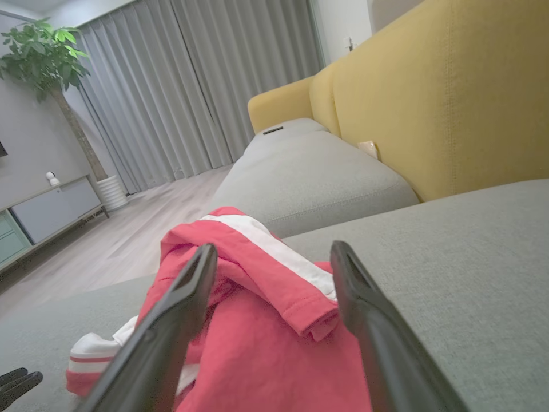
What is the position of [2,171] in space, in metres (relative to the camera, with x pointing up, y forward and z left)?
(0.303, 2.344, 2.341)

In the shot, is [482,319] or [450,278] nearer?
[482,319]

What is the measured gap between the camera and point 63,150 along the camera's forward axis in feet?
10.059

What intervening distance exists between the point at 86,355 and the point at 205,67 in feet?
12.369

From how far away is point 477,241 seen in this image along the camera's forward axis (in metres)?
0.295

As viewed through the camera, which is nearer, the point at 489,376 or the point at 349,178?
the point at 489,376

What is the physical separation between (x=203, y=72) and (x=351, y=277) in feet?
12.747

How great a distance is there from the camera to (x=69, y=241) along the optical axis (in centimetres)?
250.1

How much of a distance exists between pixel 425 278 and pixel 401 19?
701 millimetres

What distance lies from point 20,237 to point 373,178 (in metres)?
2.478

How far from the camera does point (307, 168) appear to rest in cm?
84.5

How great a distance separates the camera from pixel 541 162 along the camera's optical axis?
51.9 cm

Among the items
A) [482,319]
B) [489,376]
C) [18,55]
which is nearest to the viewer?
[489,376]

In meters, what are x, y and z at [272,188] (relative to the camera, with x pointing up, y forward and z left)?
(0.046, 0.754, 0.005)

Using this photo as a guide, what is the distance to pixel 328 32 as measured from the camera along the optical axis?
2714 millimetres

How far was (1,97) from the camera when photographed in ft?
8.150

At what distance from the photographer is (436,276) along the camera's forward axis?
261 millimetres

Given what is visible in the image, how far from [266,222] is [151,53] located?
3650mm

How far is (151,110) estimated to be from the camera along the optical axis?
143.88 inches

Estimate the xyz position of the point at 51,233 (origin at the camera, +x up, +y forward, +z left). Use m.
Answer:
(-0.218, 2.219, 1.812)

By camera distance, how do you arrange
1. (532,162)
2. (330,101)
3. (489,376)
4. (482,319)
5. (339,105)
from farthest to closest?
(330,101)
(339,105)
(532,162)
(482,319)
(489,376)

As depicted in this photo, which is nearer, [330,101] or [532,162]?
[532,162]

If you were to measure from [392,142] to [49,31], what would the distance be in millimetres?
3503
